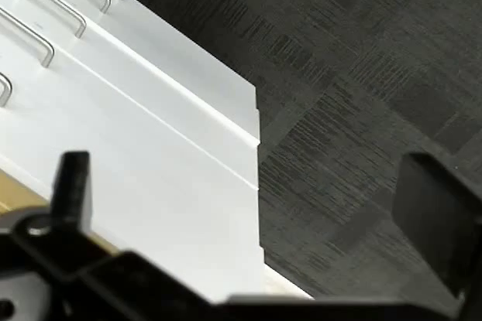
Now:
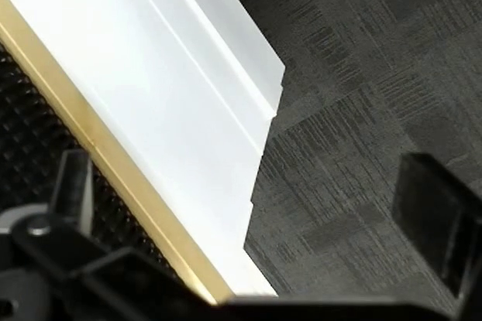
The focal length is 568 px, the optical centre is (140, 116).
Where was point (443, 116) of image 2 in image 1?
[422, 84]
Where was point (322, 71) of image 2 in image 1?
[292, 78]
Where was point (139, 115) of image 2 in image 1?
[120, 203]
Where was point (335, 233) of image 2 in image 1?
[361, 228]
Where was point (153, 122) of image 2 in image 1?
[137, 204]
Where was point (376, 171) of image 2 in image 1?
[377, 156]
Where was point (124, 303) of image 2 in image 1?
on the gripper
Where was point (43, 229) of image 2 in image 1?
on the gripper
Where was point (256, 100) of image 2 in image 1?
[236, 134]
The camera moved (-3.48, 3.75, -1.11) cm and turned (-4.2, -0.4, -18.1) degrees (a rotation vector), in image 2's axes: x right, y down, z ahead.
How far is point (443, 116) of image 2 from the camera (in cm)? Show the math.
Same point in image 1: (422, 84)
Lens distortion: small
Without the rotation = (422, 84) rotated by (4.2, 0.4, 18.1) degrees = (430, 133)
Parallax in y = 133 - 116 = 17 px
Pixels from centre = 133 - 116 = 17 px
Depth = (focal length · move down - pixels from centre · move ahead) / parallax = (568 · 3.75 - 17 · (-1.11)) / 17 = (2130 - (-18.87)) / 17 = 2148.87 / 17 = 126.4 cm
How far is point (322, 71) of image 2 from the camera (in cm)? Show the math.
Same point in image 1: (292, 78)
Lens distortion: small
Without the rotation = (292, 78) rotated by (4.2, 0.4, 18.1) degrees = (308, 87)
Parallax in y = 87 - 71 = 16 px
Pixels from centre = 87 - 116 = -29 px
Depth = (focal length · move down - pixels from centre · move ahead) / parallax = (568 · 3.75 - (-29) · (-1.11)) / 16 = (2130 - 32.19) / 16 = 2097.81 / 16 = 131.1 cm
